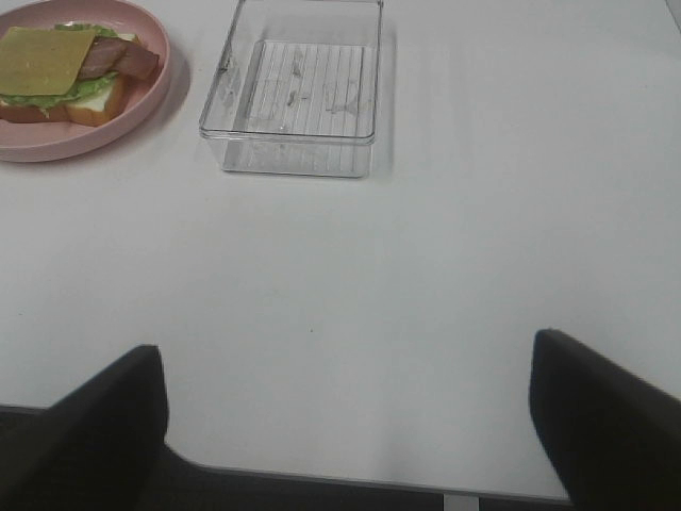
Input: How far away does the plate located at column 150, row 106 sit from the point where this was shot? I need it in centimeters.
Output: 45.1 cm
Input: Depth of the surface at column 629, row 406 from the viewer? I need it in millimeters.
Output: 85 mm
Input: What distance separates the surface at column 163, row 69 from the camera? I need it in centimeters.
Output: 46.1 cm
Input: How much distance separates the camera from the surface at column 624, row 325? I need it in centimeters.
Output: 35.0 cm
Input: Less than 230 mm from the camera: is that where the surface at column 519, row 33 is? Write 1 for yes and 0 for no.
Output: 0
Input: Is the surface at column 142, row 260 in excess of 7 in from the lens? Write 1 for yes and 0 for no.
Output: 1
